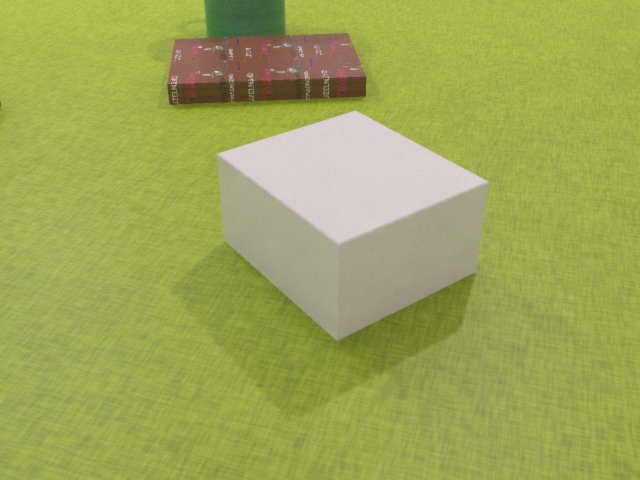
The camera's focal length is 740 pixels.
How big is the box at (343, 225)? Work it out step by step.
Physical size ≈ 16.2 cm
Endpoints: (243, 257), (487, 181)
Apparent size = √((487 − 243)² + (257 − 181)²) = 256 px
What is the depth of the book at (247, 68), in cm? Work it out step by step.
Physical size ≈ 18.4 cm
Endpoints: (169, 71), (360, 64)
Apparent size = √((360 − 169)² + (71 − 64)²) = 191 px
Depth = focal length × physical size ÷ apparent size = 740 × 18.4 ÷ 191 = 71.3 cm
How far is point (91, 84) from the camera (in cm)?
73.6
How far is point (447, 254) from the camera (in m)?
0.447
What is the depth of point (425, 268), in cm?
44.0
